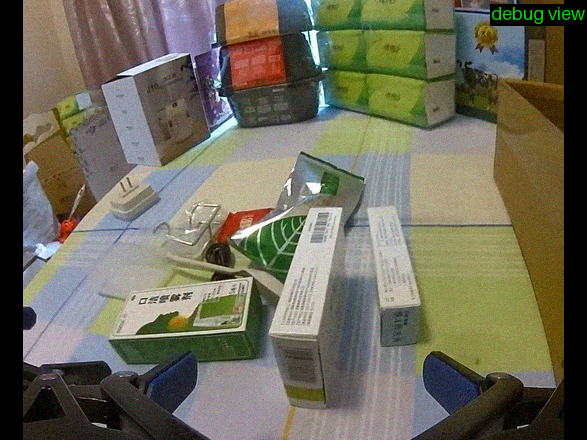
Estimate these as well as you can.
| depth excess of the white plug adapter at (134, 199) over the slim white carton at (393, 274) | 23.0cm. |
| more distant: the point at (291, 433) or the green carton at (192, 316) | The green carton at (192, 316). |
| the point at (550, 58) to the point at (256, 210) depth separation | 16.9cm. |
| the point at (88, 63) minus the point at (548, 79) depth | 104.5cm. |
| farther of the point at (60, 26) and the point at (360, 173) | The point at (60, 26). |
